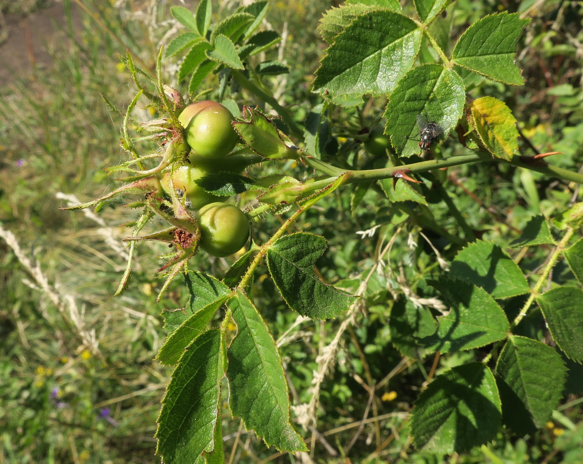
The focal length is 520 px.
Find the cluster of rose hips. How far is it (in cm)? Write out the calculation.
Location: (203, 162)
Edge pixels: (200, 102), (220, 256)
Apparent span = √((220 − 200)² + (256 − 102)²) = 155 px
Physical span ≈ 3.9 cm
Distance from the camera = focal length × physical span ÷ apparent span = 520 × 3.9 ÷ 155 = 13.1 cm
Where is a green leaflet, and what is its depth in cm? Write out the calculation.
Location: (259, 379)
Edge pixels: (237, 291), (278, 448)
Apparent span = √((278 − 237)² + (448 − 291)²) = 162 px
Physical span ≈ 3.6 cm
Distance from the camera = focal length × physical span ÷ apparent span = 520 × 3.6 ÷ 162 = 11.6 cm
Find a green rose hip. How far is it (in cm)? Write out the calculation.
Location: (222, 228)
Edge pixels: (211, 203), (233, 253)
Apparent span = √((233 − 211)² + (253 − 203)²) = 55 px
Physical span ≈ 1.4 cm
Distance from the camera = focal length × physical span ÷ apparent span = 520 × 1.4 ÷ 55 = 13.2 cm
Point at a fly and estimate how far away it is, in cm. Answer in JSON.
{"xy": [427, 132], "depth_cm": 12.5}
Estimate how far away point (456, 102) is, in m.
0.13
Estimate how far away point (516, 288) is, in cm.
16.1
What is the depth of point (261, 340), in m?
0.12
